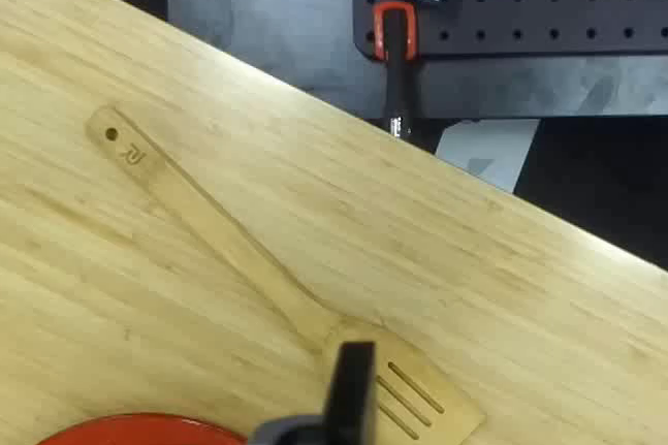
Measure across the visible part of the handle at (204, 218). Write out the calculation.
Physical span ≈ 19.8 cm
Edges: (93, 115), (328, 333)
Span in the image = √((328 − 93)² + (333 − 115)²) = 321 px
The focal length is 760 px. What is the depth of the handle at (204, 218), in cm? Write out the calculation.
Depth = focal length × physical span / span in the image = 760 × 19.8 / 321 = 46.9 cm
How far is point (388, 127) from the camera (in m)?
0.53
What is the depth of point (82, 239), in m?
0.48
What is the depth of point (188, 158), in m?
0.47
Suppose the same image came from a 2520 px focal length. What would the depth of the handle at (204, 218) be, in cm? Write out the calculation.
Depth = focal length × physical span / span in the image = 2520 × 19.8 / 321 = 155.4 cm
